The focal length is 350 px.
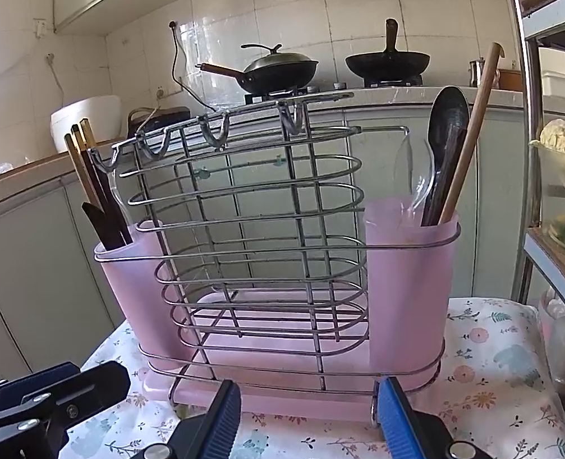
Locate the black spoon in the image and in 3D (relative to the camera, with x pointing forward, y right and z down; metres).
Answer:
(447, 143), at (0.198, 0.102, -0.059)

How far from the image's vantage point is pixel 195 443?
7.6 centimetres

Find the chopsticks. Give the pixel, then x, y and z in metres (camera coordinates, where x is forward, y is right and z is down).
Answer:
(91, 183), at (0.278, -0.172, -0.049)

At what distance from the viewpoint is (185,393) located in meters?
0.269

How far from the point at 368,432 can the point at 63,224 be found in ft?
3.278

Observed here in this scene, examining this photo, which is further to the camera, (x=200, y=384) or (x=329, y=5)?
(x=329, y=5)

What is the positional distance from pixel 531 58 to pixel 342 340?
1.831ft

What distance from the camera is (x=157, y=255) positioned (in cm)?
26.3

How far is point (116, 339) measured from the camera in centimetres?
41.4

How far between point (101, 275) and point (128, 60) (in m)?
1.334

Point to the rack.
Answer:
(259,256)

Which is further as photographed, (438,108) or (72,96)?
(72,96)

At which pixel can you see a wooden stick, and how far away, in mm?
(472, 127), 172 mm

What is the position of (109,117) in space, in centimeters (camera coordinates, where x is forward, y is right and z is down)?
(127.1, -71.7, -49.7)

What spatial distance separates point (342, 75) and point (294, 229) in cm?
80.7

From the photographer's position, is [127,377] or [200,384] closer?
[127,377]

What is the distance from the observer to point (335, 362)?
0.827ft

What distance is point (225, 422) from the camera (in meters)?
0.093

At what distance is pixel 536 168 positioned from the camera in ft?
1.551

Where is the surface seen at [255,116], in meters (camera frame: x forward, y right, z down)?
(1.063, -0.091, -0.361)

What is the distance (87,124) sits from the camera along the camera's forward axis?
28.6cm
